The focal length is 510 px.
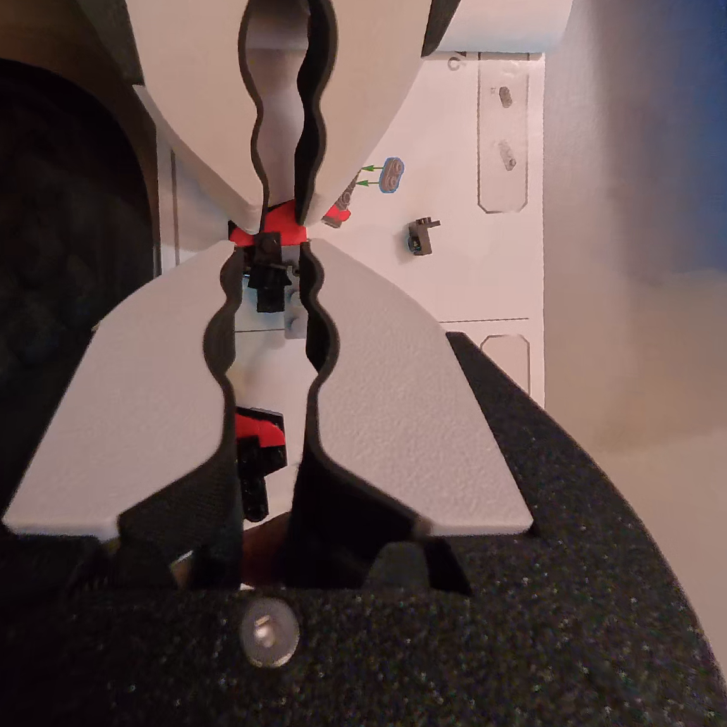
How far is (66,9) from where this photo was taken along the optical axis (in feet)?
0.411

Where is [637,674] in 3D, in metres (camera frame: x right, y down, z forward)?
(0.025, 0.029, 0.061)

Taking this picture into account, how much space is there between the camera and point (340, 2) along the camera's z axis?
0.309 feet

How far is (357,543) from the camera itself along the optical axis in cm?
7.9

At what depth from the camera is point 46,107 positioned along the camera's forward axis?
11.7 cm

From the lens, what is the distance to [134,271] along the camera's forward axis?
13.7cm

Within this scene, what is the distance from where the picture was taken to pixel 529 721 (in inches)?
2.09

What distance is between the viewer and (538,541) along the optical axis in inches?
2.78

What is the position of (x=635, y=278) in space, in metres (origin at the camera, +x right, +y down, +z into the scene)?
(0.090, -0.033, 0.192)

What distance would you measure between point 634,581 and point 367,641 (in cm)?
3.3

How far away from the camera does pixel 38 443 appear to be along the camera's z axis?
6.9cm

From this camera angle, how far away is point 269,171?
0.150 metres

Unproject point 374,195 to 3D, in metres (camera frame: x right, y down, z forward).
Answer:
(0.002, -0.056, 0.161)

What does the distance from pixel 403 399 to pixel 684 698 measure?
4.3 cm
